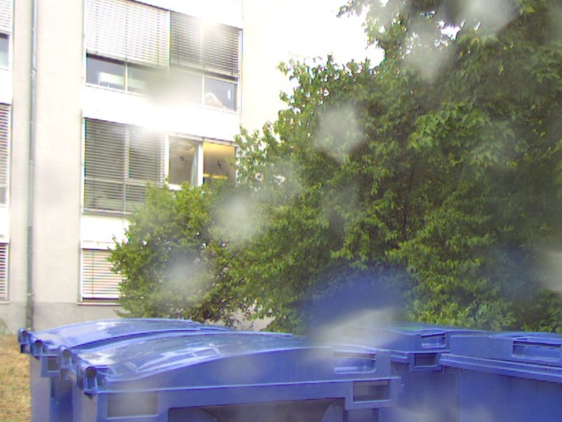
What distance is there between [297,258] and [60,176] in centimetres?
1011

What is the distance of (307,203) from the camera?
8.48 m

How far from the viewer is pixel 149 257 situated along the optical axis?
13932 mm

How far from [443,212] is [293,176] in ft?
6.29

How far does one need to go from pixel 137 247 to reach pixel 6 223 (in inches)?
181

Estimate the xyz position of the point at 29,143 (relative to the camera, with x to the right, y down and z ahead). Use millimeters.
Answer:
(-5870, -1470, 16369)

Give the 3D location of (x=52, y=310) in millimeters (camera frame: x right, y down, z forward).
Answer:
(-5455, 2300, 16278)

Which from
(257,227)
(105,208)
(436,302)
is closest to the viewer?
(436,302)

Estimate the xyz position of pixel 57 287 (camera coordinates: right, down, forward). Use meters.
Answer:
(-5.38, 1.79, 16.44)

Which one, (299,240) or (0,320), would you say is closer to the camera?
(299,240)

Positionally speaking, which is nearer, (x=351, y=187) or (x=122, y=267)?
(x=351, y=187)

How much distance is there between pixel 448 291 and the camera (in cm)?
707

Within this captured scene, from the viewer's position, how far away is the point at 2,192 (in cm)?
1599

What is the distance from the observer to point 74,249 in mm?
16728

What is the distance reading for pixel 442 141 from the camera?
6.71 meters

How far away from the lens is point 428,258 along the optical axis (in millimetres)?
7113

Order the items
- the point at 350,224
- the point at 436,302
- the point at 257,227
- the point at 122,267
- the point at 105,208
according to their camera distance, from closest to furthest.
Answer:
the point at 436,302 < the point at 350,224 < the point at 257,227 < the point at 122,267 < the point at 105,208

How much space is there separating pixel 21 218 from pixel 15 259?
3.12 ft

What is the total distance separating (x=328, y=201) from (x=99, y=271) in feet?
33.2

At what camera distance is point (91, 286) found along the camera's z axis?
16770 mm

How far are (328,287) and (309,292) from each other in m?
0.77

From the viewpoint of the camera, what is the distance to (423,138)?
640cm

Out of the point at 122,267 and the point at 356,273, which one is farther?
the point at 122,267
